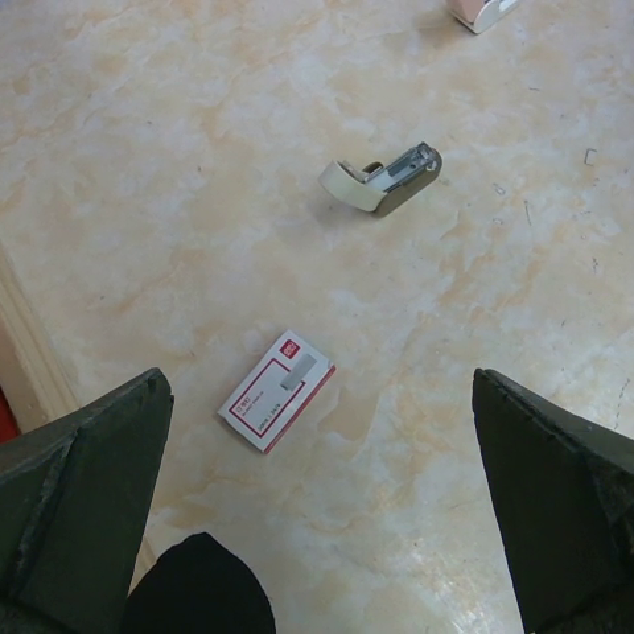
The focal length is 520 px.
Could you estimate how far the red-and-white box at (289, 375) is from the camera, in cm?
roughly 31.7 centimeters
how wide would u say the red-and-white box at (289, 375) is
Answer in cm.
roughly 3.9 centimeters
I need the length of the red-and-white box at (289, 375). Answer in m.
roughly 0.067 meters
